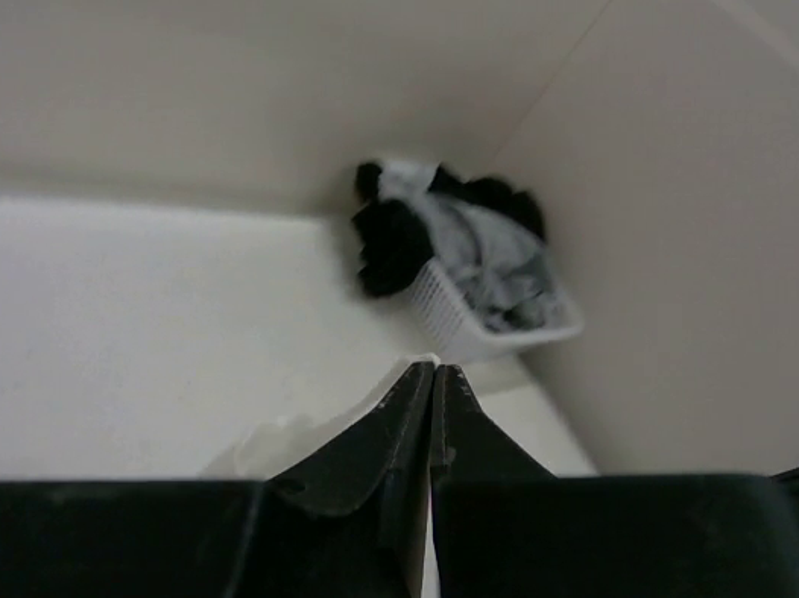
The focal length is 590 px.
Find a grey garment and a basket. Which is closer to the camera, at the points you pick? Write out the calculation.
Grey garment: at (495, 261), depth ≈ 88.3 cm
Basket: at (461, 340), depth ≈ 78.5 cm
Compare the depths: 78.5 < 88.3
Closer: basket
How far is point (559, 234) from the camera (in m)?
0.95
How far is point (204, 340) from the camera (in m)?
0.63
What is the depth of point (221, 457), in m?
0.56
